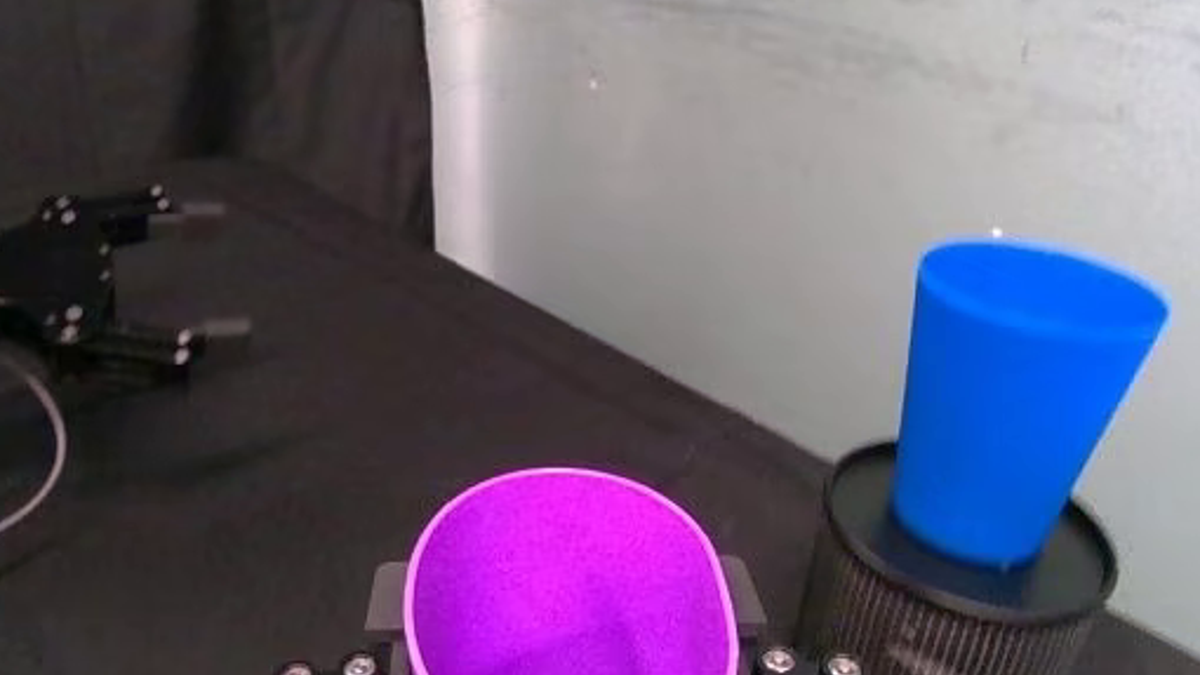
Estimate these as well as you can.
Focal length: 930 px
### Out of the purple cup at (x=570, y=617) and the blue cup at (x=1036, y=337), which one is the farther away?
the blue cup

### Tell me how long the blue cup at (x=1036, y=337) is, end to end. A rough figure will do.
4 inches

